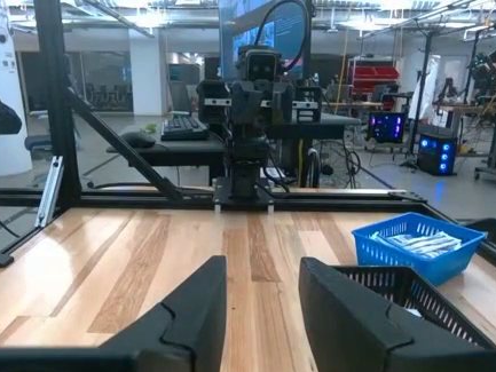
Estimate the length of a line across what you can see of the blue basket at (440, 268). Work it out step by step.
Physical size ≈ 14.9 cm
Edge pixels: (355, 230), (468, 261)
Size in pixels = √((468 - 355)² + (261 - 230)²) = 117 px
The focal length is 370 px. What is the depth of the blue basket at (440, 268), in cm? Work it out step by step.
Distance from the camera = focal length · physical size / size in pixels = 370 · 14.9 / 117 = 47.1 cm
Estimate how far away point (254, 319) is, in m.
0.406
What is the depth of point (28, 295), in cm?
43.6
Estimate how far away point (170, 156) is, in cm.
105.4
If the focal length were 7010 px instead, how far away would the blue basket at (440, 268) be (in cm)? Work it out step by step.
Distance from the camera = focal length · physical size / size in pixels = 7010 · 14.9 / 117 = 892.7 cm
